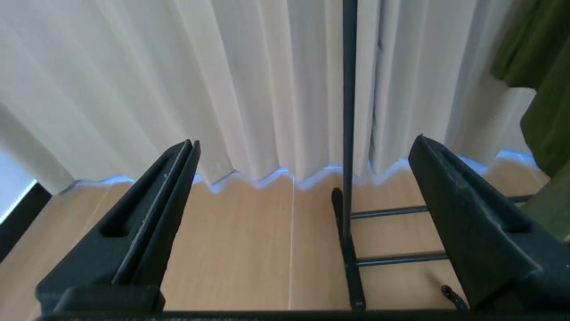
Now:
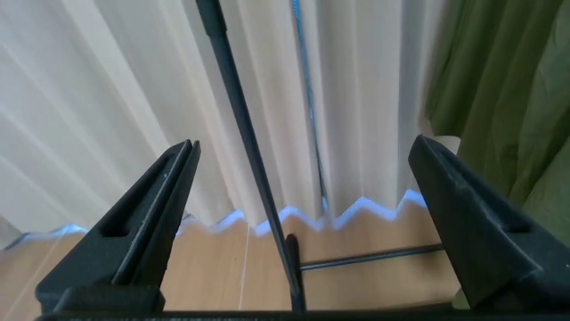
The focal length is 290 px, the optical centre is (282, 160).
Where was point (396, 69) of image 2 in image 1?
[465, 27]
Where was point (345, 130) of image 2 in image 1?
[402, 88]
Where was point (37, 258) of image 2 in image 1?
[90, 204]
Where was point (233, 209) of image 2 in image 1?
[278, 167]
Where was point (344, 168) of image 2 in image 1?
[394, 126]
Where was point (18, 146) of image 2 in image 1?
[89, 91]
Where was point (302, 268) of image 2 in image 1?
[349, 217]
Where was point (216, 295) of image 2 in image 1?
[268, 239]
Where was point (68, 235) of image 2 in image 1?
[116, 185]
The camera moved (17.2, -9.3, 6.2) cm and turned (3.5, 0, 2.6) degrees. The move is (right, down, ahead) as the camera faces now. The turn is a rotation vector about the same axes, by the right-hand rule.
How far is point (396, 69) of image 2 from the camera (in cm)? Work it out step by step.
Match in image 1: (465, 27)
Lens distortion: small
Without the rotation = (465, 27) rotated by (-3.5, 0, -2.6) degrees = (455, 40)
Parallax in x = 455 - 396 = 59 px
Pixels from centre = 455 - 282 = 173 px
Depth = (focal length · move right - pixels from centre · move ahead) / parallax = (290 · 17.2 - 173 · 6.2) / 59 = (4988 - 1072.6) / 59 = 3915.4 / 59 = 66.4 cm
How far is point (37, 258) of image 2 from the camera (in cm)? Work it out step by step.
Match in image 1: (90, 204)
Lens distortion: small
Without the rotation = (90, 204) rotated by (-3.5, 0, -2.6) degrees = (90, 231)
Parallax in x = 90 - 37 = 53 px
Pixels from centre = 90 - 282 = -192 px
Depth = (focal length · move right - pixels from centre · move ahead) / parallax = (290 · 17.2 - (-192) · 6.2) / 53 = (4988 - (-1190.4)) / 53 = 6178.4 / 53 = 116.6 cm
